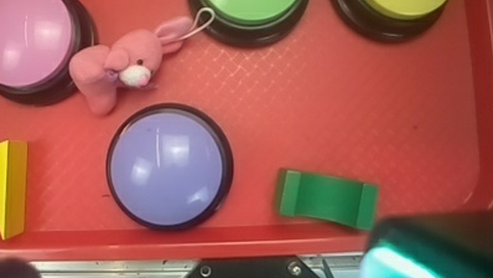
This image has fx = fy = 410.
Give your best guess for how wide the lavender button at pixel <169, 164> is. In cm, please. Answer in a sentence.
To grasp the lavender button at pixel <169, 164>, the gripper must open about 8.0 centimetres.
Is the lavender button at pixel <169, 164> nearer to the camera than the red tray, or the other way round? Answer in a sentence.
Between the red tray and the lavender button at pixel <169, 164>, the one closer to the camera is the lavender button.
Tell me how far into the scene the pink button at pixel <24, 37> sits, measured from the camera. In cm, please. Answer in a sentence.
The estimated depth of the pink button at pixel <24, 37> from the camera is 26.5 centimetres.
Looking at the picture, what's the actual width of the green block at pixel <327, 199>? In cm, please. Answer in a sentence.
A grasp on the green block at pixel <327, 199> requires a jaw opening of about 3.0 centimetres.
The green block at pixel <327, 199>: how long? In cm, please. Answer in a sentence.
Physically, the green block at pixel <327, 199> is about 6.6 centimetres in length.
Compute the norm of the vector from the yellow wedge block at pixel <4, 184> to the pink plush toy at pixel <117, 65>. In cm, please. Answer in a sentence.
Going straight from the yellow wedge block at pixel <4, 184> to the pink plush toy covers 10.8 centimetres.
